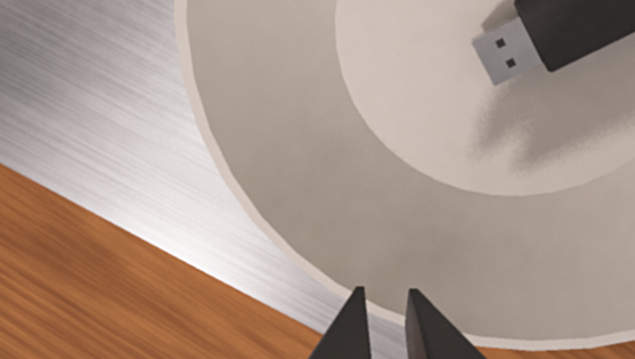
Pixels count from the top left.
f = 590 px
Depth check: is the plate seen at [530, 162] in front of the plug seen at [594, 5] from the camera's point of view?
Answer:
no
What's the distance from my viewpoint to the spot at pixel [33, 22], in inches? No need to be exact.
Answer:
7 inches
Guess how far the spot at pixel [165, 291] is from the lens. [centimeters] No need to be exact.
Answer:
20 centimeters
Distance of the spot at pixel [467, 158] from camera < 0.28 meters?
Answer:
yes
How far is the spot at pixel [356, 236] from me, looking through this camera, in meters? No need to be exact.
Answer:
0.16 meters
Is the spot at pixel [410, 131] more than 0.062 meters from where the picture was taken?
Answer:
yes
